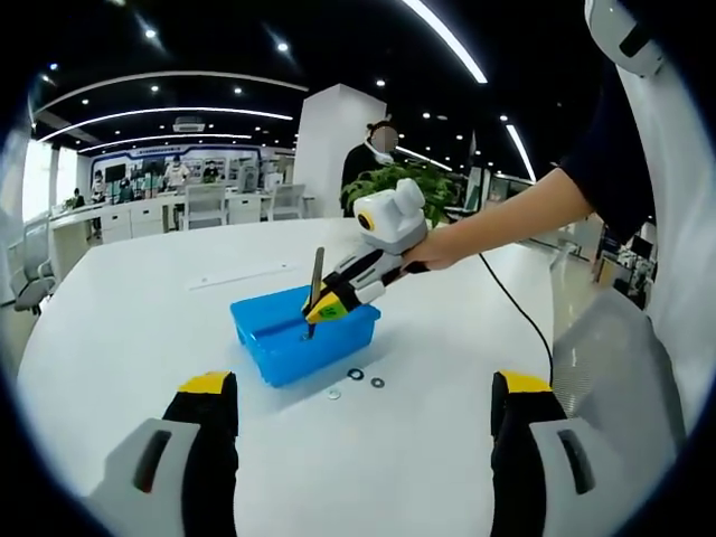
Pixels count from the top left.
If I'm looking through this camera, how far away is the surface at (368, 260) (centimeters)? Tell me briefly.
The surface at (368, 260) sits 30.9 cm from the camera.

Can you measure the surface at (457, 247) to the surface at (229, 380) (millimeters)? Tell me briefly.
Taking depth into account, the surface at (457, 247) and the surface at (229, 380) are 272 mm apart.

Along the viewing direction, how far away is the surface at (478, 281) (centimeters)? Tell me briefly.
The surface at (478, 281) has a depth from the camera of 62.5 cm.

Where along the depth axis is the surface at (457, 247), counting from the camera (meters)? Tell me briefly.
The depth of the surface at (457, 247) is 0.277 m.

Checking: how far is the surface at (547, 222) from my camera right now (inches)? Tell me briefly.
The camera sees the surface at (547, 222) at a depth of 8.5 in.

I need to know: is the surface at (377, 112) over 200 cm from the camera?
Yep.

